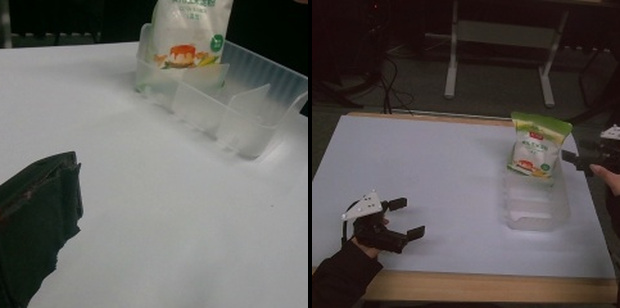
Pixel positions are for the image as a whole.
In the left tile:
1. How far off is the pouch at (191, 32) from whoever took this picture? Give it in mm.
In camera coordinates, the pouch at (191, 32) has a depth of 387 mm.
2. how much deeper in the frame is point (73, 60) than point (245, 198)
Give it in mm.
With point (245, 198) set to zero depth, point (73, 60) sits at 193 mm.
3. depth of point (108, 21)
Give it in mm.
Along the camera's viewing axis, point (108, 21) is 1464 mm out.
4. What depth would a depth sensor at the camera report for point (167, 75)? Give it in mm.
Relative to the camera, point (167, 75) sits at a depth of 365 mm.
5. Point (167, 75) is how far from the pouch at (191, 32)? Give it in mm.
As the crow flies, the pouch at (191, 32) to point (167, 75) is 80 mm.
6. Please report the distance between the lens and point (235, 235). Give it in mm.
Looking through the camera, point (235, 235) is about 235 mm away.
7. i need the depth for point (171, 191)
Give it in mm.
Seen from the camera, point (171, 191) lies at a depth of 265 mm.
